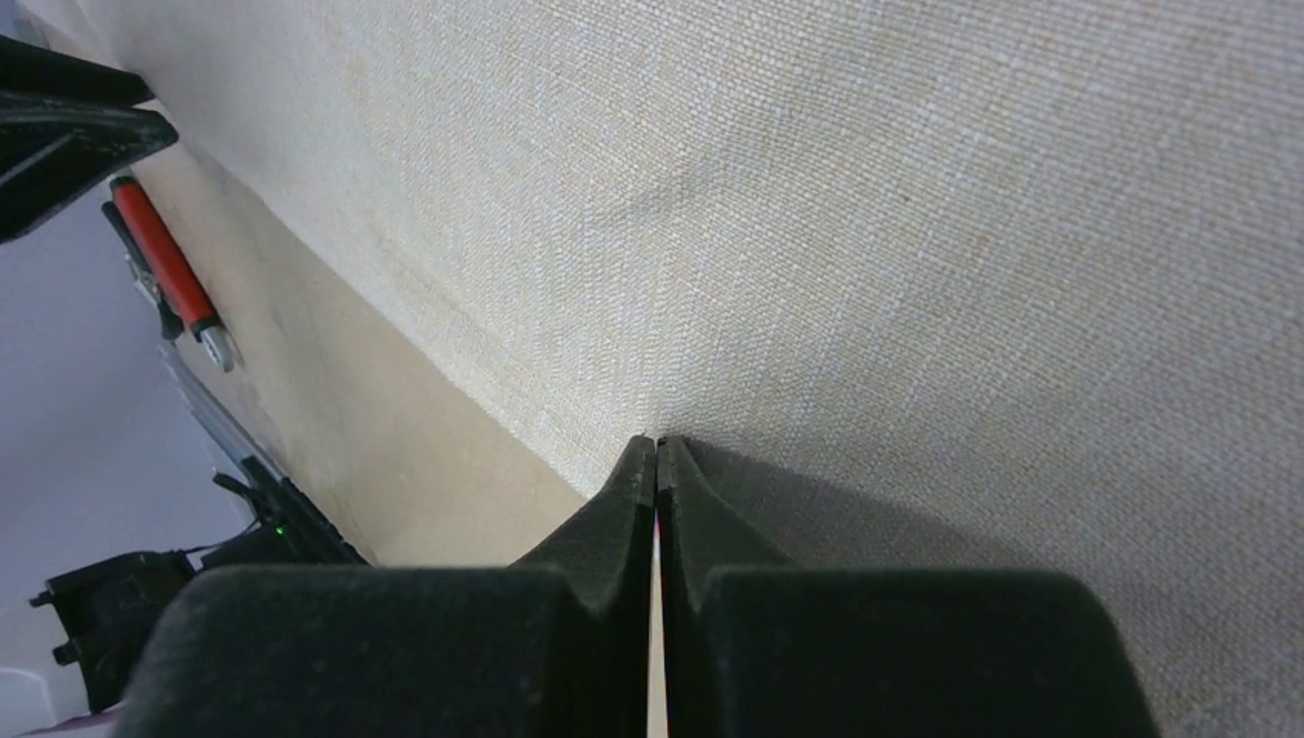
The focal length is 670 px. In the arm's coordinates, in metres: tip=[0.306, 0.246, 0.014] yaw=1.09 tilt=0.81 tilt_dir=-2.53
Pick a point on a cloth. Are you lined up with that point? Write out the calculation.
Cloth: pixel (880, 242)
Going straight down, the gripper lands at: (666, 442)
Error right in the image ≈ 0.043 m
Error up in the image ≈ 0.058 m
Image right, in the arm's axes = (cos(yaw), sin(yaw)) = (cos(1.09), sin(1.09)) = (0.462, 0.887)
Image up, in the arm's axes = (-sin(yaw), cos(yaw)) = (-0.887, 0.462)
Move = error right × image right + error up × image up = 0.043 × (0.462, 0.887) + 0.058 × (-0.887, 0.462) = (-0.032, 0.065) m
New position = tip + move = (0.306, 0.246) + (-0.032, 0.065) = (0.274, 0.311) m
Length of the move = √((-0.032)² + 0.065²) = 0.072 m
Lined up (within 0.02 m)? 0.072 ≥ 0.02, so no
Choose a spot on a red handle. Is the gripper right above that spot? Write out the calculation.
Red handle: pixel (188, 299)
Going straight down, the gripper lands at: (666, 442)
Error right in the image ≈ -0.399 m
Error up in the image ≈ -0.084 m (as if seen from straight overhead; perspective puts the point's pixel above the landing spot)
Image right, in the arm's axes = (cos(yaw), sin(yaw)) = (cos(1.09), sin(1.09)) = (0.462, 0.887)
Image up, in the arm's axes = (-sin(yaw), cos(yaw)) = (-0.887, 0.462)
Move = error right × image right + error up × image up = -0.399 × (0.462, 0.887) + (-0.084) × (-0.887, 0.462) = (-0.110, -0.393) m
New position = tip + move = (0.306, 0.246) + (-0.110, -0.393) = (0.196, -0.147) m
Length of the move = √((-0.110)² + (-0.393)²) = 0.408 m
Lined up (within 0.02 m)? 0.408 ≥ 0.02, so no
